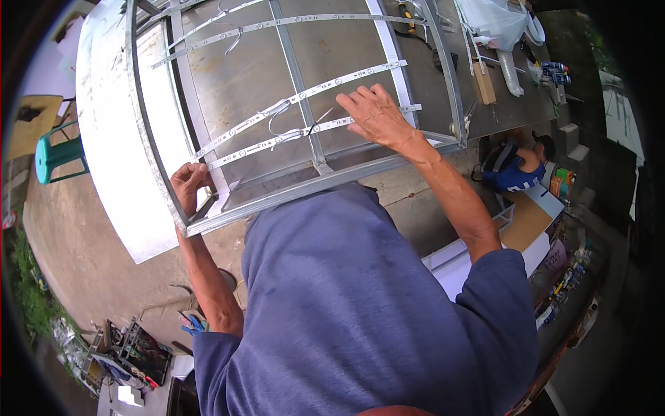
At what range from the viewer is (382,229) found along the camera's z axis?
1.039 feet

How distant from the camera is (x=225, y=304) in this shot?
0.366 metres

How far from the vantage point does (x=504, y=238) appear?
1.733m

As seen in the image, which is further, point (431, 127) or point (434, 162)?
point (431, 127)

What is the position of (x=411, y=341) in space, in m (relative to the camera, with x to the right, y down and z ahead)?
(0.076, 0.115, 0.157)

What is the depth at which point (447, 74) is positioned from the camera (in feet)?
1.002

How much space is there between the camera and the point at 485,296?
18.7cm

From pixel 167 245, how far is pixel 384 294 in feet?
2.161

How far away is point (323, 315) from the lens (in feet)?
0.672

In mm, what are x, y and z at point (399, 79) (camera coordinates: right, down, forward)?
(161, -299, 385)

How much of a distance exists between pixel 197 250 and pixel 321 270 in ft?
0.931

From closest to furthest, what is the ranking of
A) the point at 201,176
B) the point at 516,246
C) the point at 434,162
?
1. the point at 434,162
2. the point at 201,176
3. the point at 516,246

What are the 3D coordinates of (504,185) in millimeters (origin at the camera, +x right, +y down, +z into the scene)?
(1403, -234, 1243)

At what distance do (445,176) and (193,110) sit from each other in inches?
19.30

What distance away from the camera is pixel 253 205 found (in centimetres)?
34.3

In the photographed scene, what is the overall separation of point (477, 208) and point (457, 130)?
17.8cm

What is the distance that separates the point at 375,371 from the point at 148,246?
753mm

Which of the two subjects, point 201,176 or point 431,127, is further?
point 431,127

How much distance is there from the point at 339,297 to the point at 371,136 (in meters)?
0.267

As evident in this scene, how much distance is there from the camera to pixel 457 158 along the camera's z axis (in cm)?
143.8

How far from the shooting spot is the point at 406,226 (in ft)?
5.393

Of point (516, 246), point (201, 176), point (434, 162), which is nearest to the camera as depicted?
point (434, 162)
